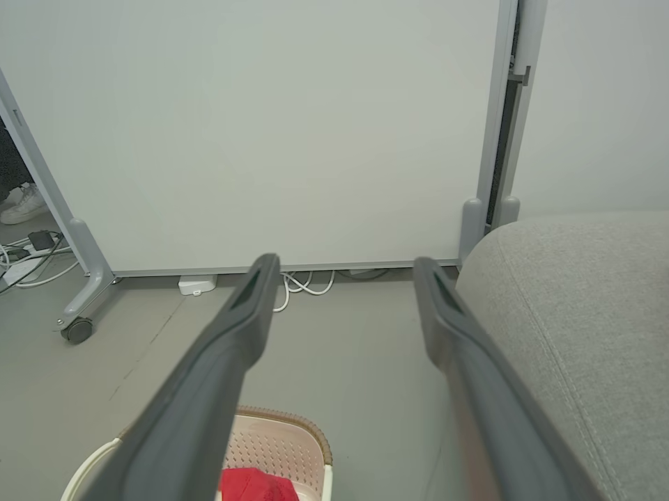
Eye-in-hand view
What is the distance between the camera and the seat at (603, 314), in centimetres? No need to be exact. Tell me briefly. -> In this image, the depth of the seat at (603, 314) is roughly 28 centimetres.
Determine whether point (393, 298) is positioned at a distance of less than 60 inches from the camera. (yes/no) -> Yes.
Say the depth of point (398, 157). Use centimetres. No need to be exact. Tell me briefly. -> Looking through the camera, point (398, 157) is about 70 centimetres away.
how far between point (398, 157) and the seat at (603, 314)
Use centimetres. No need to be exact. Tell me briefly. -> Measured in 3D, the distance from point (398, 157) to the seat at (603, 314) is 50 centimetres.
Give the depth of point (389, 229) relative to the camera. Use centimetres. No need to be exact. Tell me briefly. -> Point (389, 229) is at a depth of 79 centimetres.
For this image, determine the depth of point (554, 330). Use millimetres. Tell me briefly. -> The camera sees point (554, 330) at a depth of 290 millimetres.
